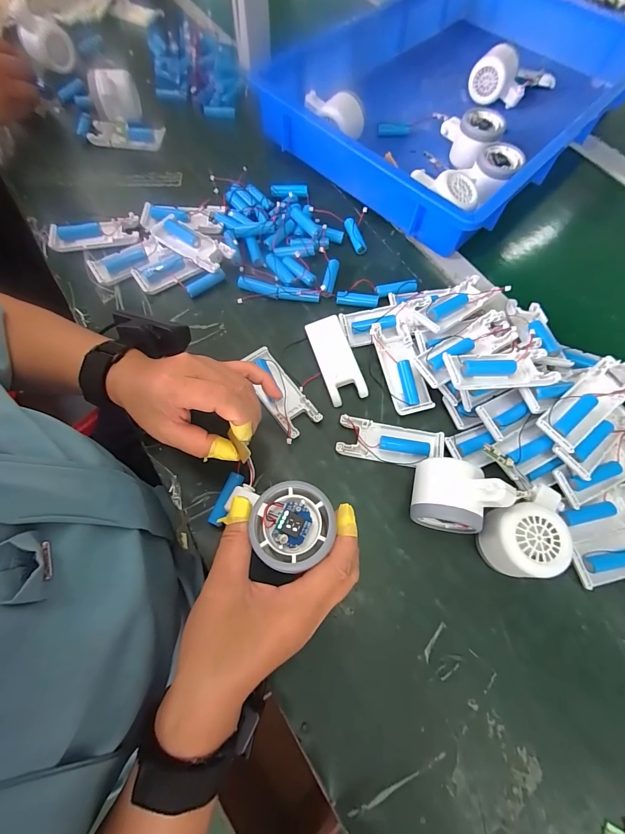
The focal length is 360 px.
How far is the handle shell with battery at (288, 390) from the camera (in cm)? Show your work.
Edge pixels: (242, 359), (298, 436)
True size ≈ 10.2 cm
Size in the image = sqrt((298 - 242)^2 + (436 - 359)^2) = 95 px
Depth = focal length * true size / size in the image = 360 * 10.2 / 95 = 38.7 cm
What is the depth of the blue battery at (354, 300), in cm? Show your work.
Edge pixels: (335, 298), (378, 302)
True size ≈ 5.2 cm
Size in the image = sqrt((378 - 335)^2 + (302 - 298)^2) = 43 px
Depth = focal length * true size / size in the image = 360 * 5.2 / 43 = 43.5 cm
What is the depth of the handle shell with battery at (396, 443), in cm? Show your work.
Edge pixels: (340, 424), (444, 444)
True size ≈ 10.7 cm
Size in the image = sqrt((444 - 340)^2 + (444 - 424)^2) = 106 px
Depth = focal length * true size / size in the image = 360 * 10.7 / 106 = 36.3 cm
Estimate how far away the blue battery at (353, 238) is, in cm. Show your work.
Edge pixels: (346, 217), (363, 254)
True size ≈ 5.2 cm
Size in the image = sqrt((363 - 346)^2 + (254 - 217)^2) = 41 px
Depth = focal length * true size / size in the image = 360 * 5.2 / 41 = 45.7 cm
